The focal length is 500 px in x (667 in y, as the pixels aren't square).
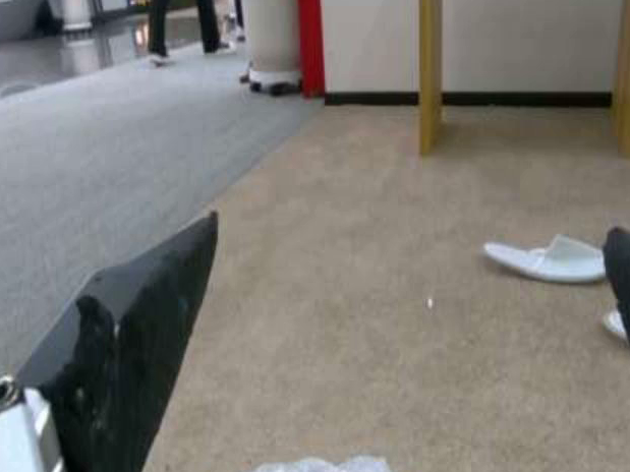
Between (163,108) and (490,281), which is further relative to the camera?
(163,108)

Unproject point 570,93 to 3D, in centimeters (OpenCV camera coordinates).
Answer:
(106.6, -44.8, 194.4)

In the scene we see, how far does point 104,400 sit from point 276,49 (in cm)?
254.4

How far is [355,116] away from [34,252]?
125.4cm

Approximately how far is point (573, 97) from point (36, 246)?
6.343 ft

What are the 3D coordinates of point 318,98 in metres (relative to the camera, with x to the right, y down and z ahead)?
(0.029, -0.510, 2.462)

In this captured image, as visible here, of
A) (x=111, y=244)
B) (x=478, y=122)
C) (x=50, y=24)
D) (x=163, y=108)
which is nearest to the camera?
(x=111, y=244)

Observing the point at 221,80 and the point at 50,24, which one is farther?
the point at 50,24

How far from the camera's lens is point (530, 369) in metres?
0.743

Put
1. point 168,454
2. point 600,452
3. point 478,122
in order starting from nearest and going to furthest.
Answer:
point 600,452 → point 168,454 → point 478,122

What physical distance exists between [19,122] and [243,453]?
2.421 metres

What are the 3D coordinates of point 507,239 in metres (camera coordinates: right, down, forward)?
(0.446, 0.006, 1.095)

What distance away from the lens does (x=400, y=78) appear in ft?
7.116

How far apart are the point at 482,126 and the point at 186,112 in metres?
1.412

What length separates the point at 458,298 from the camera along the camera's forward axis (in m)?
0.922

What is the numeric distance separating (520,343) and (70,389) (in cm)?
82.0

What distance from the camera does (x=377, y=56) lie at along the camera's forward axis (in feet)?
7.162

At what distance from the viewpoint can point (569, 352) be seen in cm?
76.0

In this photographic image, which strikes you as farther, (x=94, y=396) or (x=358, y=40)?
(x=358, y=40)

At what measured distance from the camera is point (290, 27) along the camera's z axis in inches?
98.03

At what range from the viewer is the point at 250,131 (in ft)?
6.769

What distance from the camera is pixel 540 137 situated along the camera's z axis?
1.663 meters

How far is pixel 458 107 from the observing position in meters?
2.110
